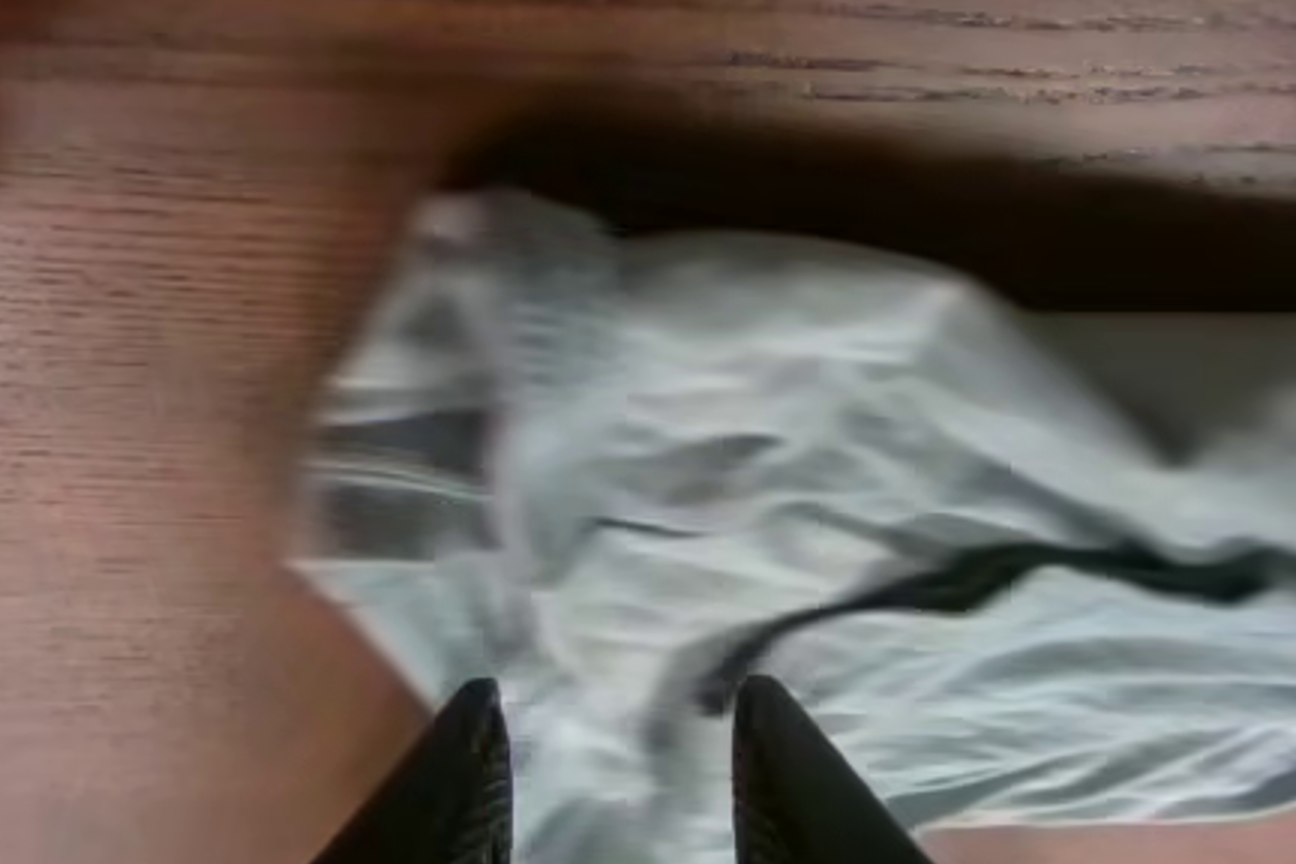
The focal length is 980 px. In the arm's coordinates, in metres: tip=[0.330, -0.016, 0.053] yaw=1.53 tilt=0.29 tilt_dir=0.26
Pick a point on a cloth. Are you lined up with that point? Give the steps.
Cloth: at (676, 436)
Going straight down, the gripper lands at: (594, 404)
Gap right in the picture ≈ 0.011 m
Gap up in the picture ≈ -0.007 m
Picture right, in the arm's axes = (cos(yaw), sin(yaw)) = (cos(1.53), sin(1.53)) = (0.041, 0.999)
Picture up, in the arm's axes = (-sin(yaw), cos(yaw)) = (-0.999, 0.041)
Move = gap right × picture right + gap up × picture up = 0.011 × (0.041, 0.999) + (-0.007) × (-0.999, 0.041) = (0.007, 0.011) m
New position = tip + move = (0.330, -0.016) + (0.007, 0.011) = (0.337, -0.005) m
Length of the move = √(0.007² + 0.011²) = 0.013 m
Lined up (within 0.02 m)? 0.013 < 0.02, so yes
